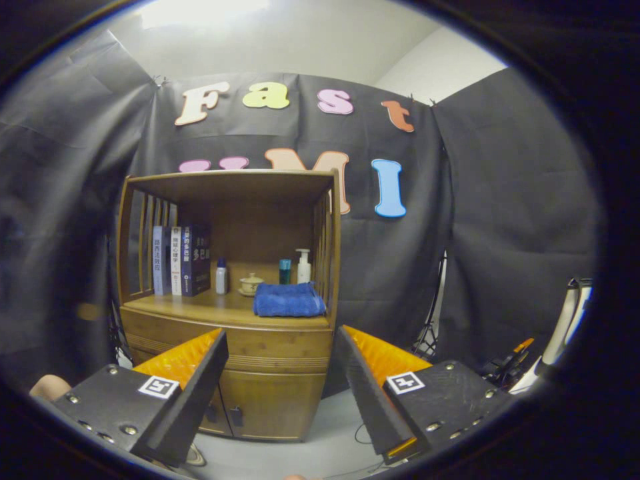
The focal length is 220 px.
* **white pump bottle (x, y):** (304, 266)
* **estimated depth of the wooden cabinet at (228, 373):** 395 mm
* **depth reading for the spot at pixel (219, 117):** 781 mm
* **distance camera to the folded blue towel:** 501 mm
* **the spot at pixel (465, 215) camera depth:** 888 mm
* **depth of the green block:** green block not visible
